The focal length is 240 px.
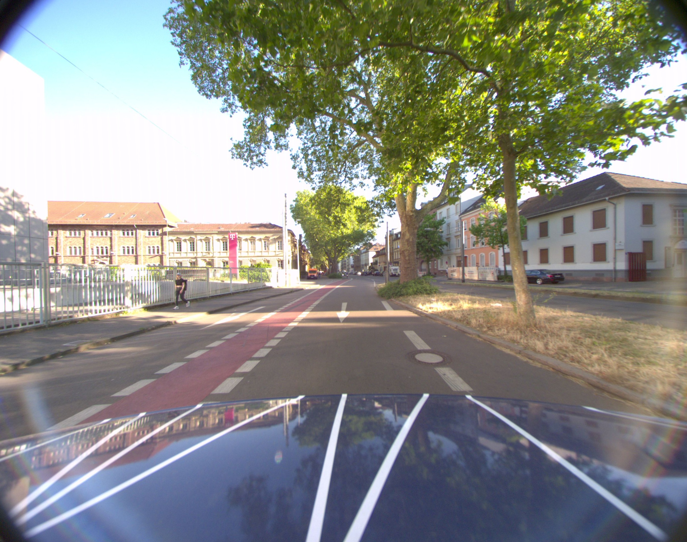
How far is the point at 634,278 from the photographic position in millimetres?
21511

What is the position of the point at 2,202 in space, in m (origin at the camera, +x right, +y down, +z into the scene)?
(-30.28, -6.27, 21.34)

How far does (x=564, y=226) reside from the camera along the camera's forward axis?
26677 mm

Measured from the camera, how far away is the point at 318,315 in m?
9.56

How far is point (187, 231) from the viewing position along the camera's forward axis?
4787 cm

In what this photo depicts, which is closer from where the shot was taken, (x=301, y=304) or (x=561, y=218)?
(x=301, y=304)

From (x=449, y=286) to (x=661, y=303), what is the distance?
14.3 metres

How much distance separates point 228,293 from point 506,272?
30624 mm

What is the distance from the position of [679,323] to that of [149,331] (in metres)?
16.0

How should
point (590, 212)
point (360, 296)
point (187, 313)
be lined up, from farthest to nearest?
1. point (590, 212)
2. point (360, 296)
3. point (187, 313)

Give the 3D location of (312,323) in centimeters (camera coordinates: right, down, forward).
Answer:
(-107, 165, 802)

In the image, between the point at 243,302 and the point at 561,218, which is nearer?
the point at 243,302

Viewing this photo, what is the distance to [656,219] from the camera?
71.7ft

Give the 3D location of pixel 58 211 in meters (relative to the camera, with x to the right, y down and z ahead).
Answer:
(-57.09, -12.52, 48.15)

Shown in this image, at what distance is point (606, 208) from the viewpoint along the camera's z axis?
22.7 m

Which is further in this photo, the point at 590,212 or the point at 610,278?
the point at 590,212

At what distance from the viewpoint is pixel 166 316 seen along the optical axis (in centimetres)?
989

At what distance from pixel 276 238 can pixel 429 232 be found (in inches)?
1209

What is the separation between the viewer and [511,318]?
620 cm

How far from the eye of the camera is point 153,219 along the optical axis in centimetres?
4813

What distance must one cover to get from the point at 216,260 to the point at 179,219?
16912 mm

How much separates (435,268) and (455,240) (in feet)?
33.7

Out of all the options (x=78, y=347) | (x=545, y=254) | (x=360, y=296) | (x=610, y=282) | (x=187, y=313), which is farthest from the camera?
(x=545, y=254)
